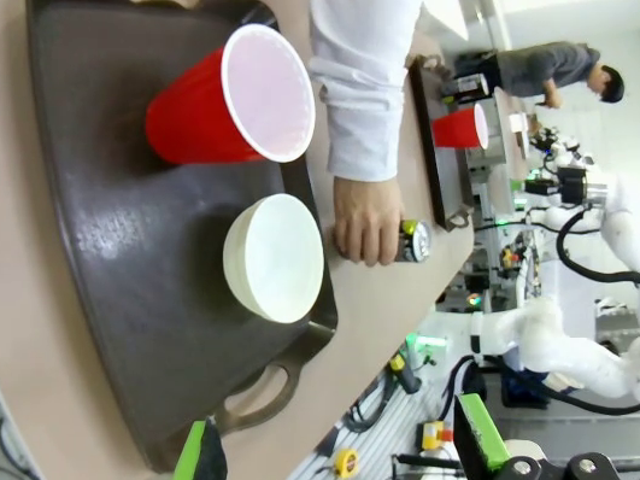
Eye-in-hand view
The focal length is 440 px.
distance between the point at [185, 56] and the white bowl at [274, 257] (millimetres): 199
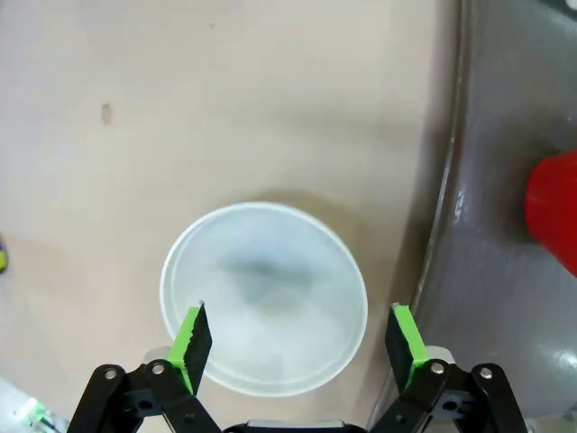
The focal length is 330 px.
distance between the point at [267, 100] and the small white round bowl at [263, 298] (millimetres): 128
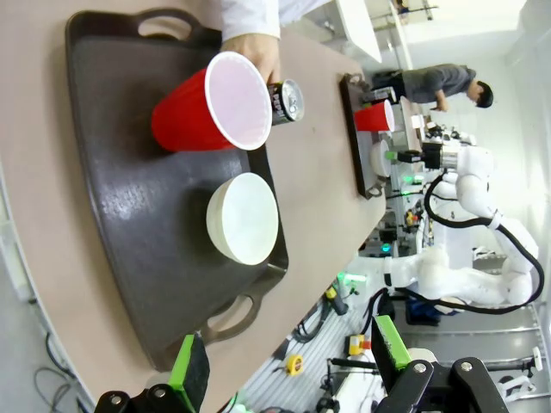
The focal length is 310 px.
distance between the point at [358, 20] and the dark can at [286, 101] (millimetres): 1229
